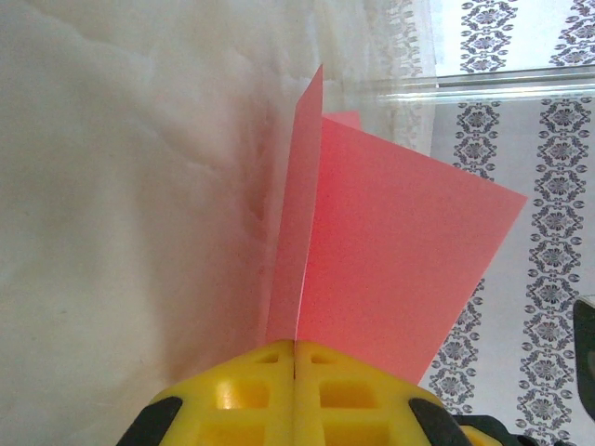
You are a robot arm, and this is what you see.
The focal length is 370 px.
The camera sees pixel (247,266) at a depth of 118 millimetres.
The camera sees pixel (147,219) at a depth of 79 millimetres.
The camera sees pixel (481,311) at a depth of 619 millimetres.
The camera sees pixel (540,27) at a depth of 525 millimetres.
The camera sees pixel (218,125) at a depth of 98 millimetres.
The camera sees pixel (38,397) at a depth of 61 millimetres.
